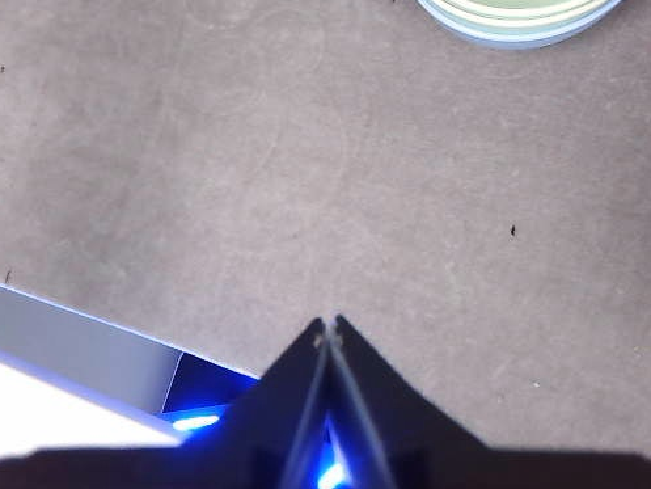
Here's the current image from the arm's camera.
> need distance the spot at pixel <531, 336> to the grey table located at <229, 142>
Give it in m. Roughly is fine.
0.22 meters.
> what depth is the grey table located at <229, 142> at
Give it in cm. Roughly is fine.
39 centimeters.
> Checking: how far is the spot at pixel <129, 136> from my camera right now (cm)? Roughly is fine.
42 centimeters.
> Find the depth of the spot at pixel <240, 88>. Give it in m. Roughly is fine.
0.40 meters.
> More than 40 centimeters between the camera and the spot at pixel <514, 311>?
No.
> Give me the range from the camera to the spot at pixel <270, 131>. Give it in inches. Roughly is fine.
15 inches.
